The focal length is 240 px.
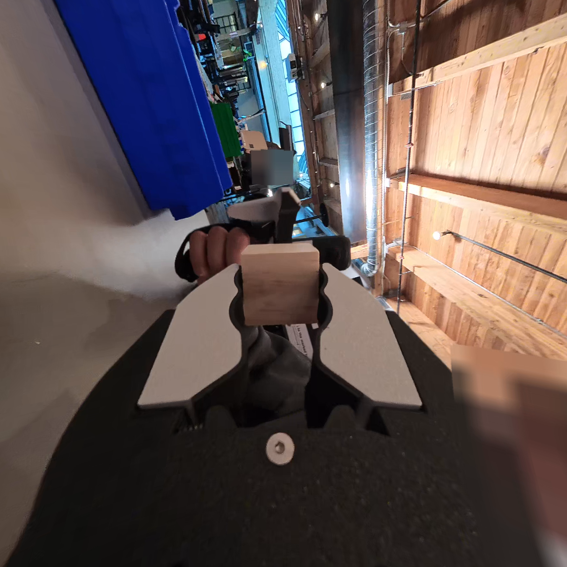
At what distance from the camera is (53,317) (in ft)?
0.49

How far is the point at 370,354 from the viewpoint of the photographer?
0.07 m

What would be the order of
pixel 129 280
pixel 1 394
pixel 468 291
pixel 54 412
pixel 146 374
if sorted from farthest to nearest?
pixel 468 291 > pixel 129 280 > pixel 54 412 > pixel 1 394 > pixel 146 374

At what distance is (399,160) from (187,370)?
4810 millimetres

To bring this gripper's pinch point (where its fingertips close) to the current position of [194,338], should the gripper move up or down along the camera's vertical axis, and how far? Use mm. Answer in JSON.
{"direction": "down", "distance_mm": 28}

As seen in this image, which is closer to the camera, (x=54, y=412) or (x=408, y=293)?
(x=54, y=412)

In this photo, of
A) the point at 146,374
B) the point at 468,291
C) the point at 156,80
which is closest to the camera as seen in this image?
the point at 146,374

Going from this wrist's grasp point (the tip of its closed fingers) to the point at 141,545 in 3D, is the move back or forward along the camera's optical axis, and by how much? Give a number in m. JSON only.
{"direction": "back", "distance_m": 0.105}

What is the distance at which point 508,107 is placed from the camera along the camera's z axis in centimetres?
232.9

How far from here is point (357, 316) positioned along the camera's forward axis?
89 mm

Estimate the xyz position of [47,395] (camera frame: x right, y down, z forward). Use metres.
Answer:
(-0.133, 0.063, 0.134)

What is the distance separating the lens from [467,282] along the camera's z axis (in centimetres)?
332.9

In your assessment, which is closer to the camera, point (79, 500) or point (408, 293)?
point (79, 500)

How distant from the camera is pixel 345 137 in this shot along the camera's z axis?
3.91 meters

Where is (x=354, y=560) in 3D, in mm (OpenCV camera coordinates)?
(11, 42, 36)

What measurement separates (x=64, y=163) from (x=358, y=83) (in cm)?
451.1

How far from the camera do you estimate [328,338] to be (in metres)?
0.08

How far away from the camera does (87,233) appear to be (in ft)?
0.65

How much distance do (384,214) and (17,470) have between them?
4944 millimetres

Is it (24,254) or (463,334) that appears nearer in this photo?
(24,254)

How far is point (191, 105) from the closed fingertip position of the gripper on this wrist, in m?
0.25

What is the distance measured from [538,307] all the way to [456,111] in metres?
2.44

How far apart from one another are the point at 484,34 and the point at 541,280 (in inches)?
99.79

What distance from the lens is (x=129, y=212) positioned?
0.27 metres

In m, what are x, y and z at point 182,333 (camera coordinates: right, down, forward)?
(-0.035, 0.017, 0.081)

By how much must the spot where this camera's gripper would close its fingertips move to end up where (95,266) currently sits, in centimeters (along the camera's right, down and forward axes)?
(-15.4, -0.5, 5.3)

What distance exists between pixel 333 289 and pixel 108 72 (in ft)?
1.13
